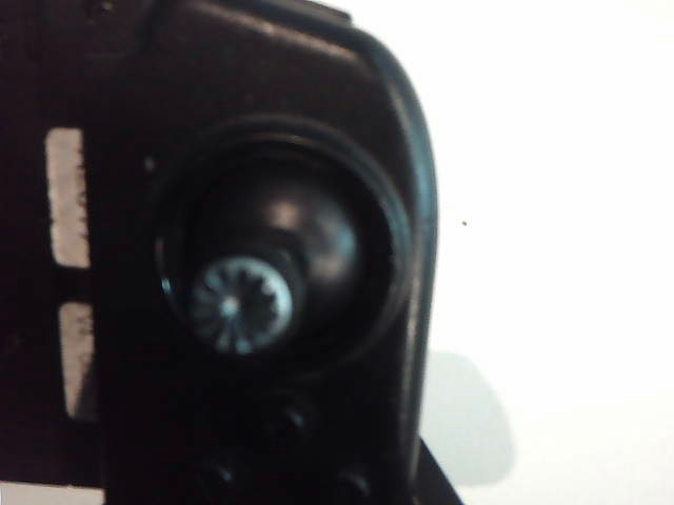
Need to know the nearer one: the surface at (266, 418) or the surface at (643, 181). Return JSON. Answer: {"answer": "surface at (266, 418)"}
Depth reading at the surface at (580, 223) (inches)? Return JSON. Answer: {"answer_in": 3.8}
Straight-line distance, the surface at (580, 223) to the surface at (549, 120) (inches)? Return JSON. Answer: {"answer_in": 0.9}
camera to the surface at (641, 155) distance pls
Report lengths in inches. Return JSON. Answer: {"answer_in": 3.6}
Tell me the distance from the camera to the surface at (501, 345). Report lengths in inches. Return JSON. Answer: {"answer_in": 4.1}
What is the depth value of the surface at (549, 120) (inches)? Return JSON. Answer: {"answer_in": 3.6}
